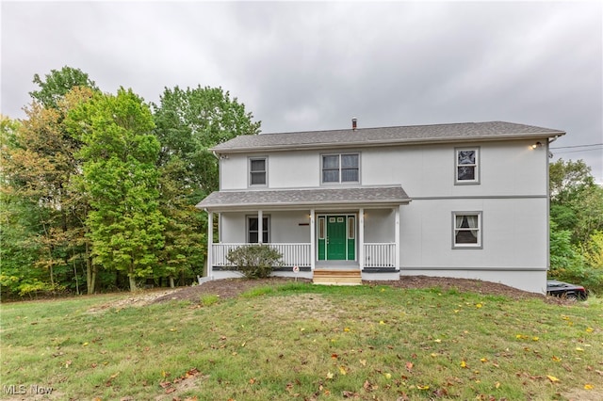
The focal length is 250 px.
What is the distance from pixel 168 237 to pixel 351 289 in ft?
35.5

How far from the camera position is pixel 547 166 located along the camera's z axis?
9.70 m

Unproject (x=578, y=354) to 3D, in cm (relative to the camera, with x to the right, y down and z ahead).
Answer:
(417, 232, 378)

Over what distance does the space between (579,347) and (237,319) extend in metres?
5.96

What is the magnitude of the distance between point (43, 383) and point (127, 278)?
47.6ft

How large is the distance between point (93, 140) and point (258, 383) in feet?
46.9

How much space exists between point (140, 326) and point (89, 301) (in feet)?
16.6

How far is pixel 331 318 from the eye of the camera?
533 centimetres

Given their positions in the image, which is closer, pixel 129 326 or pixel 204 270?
pixel 129 326

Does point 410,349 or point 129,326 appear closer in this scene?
point 410,349

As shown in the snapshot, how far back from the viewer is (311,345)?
409 cm

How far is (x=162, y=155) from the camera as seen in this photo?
651 inches

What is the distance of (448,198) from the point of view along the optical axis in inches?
402

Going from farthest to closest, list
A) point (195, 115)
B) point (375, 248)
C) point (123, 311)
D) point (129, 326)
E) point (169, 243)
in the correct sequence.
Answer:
point (195, 115), point (169, 243), point (375, 248), point (123, 311), point (129, 326)

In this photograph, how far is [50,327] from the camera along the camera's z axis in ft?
18.5

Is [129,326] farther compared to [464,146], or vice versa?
[464,146]

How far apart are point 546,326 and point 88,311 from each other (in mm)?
10957

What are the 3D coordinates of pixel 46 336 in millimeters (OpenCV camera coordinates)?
(-5110, 2730, 5039)

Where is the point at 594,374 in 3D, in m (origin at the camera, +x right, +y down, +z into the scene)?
(3.79, 2.25, 3.25)

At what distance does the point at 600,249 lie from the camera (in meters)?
16.0

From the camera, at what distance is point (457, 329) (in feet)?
15.3

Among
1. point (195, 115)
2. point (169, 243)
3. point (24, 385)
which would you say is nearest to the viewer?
point (24, 385)

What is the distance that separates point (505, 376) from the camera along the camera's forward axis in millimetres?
3158
